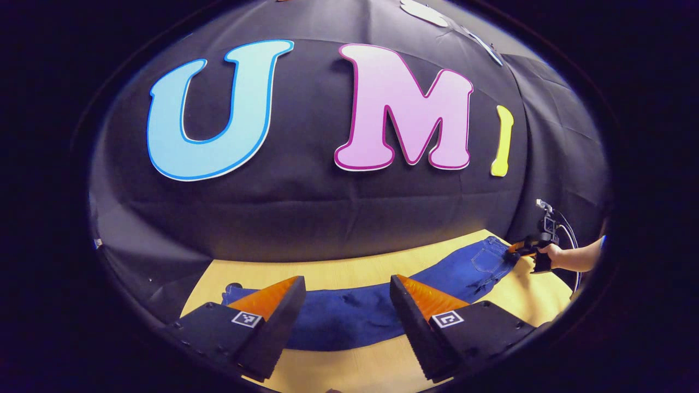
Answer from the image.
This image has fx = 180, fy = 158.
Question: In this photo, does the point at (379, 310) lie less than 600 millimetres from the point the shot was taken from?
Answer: Yes

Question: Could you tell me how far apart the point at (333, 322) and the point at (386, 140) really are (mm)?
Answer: Just about 448 millimetres.

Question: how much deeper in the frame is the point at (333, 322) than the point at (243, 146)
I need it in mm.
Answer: 49 millimetres more distance.

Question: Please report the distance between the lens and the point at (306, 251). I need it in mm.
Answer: Estimated at 442 millimetres.

